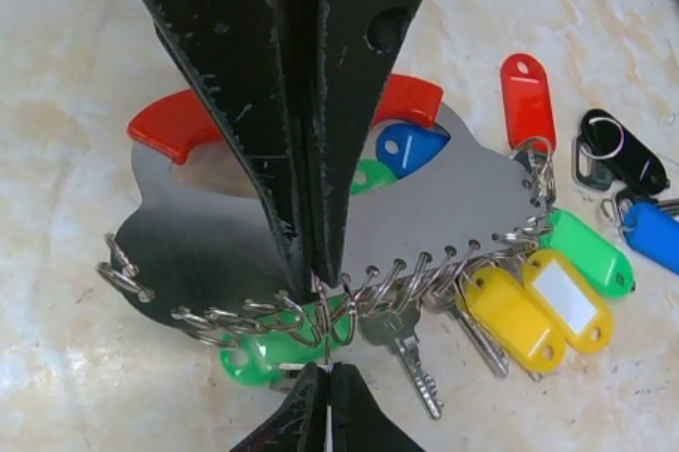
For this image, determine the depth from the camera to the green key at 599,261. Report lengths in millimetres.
239 millimetres.
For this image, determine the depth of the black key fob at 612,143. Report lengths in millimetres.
250 millimetres.
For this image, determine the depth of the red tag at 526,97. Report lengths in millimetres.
243 millimetres.
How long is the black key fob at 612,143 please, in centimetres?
4.9 centimetres.
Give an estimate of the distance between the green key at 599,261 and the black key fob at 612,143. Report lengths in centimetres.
5.4 centimetres.
